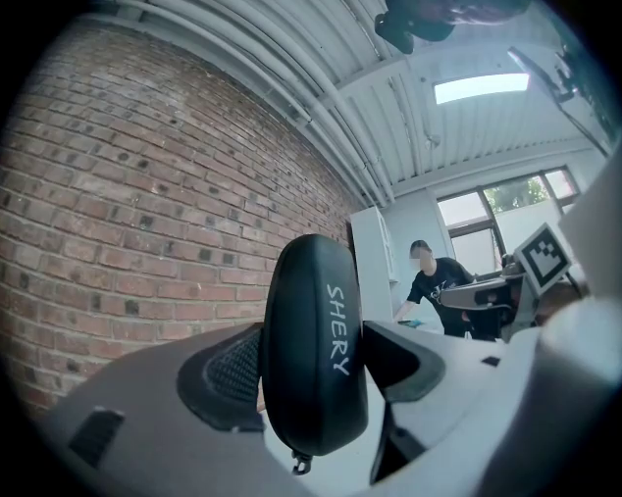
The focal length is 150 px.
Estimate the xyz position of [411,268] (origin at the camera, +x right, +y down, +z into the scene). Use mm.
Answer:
(1467, 287, 1898)

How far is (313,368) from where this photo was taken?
0.072 metres

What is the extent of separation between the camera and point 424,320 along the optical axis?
137.0 centimetres

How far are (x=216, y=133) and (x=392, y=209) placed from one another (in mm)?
2520

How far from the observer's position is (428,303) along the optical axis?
1.648m

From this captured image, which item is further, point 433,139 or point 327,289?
point 433,139

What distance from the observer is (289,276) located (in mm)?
97

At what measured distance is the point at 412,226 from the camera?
2.017m

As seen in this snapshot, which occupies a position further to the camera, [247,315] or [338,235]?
[338,235]

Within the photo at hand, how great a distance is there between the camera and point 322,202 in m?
1.111

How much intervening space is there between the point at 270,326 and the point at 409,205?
106.85 inches

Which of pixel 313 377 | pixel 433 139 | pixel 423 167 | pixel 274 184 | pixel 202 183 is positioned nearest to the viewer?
pixel 313 377

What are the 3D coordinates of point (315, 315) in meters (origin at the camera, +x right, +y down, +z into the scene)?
(0.003, 0.041, 0.086)

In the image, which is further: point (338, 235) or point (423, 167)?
point (423, 167)

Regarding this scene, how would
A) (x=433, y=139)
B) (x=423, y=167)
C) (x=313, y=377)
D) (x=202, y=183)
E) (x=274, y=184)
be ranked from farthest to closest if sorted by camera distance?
(x=423, y=167) → (x=433, y=139) → (x=274, y=184) → (x=202, y=183) → (x=313, y=377)

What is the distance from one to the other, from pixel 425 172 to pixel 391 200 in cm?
84.0

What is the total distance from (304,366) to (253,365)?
0.127 feet

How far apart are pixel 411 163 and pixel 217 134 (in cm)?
250.4

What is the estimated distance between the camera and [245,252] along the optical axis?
533mm

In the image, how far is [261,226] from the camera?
2.026 ft

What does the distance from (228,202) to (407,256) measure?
7.554 feet

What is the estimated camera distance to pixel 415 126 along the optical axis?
126.1cm

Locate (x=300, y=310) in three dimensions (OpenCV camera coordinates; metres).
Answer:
(-0.006, 0.038, 0.087)
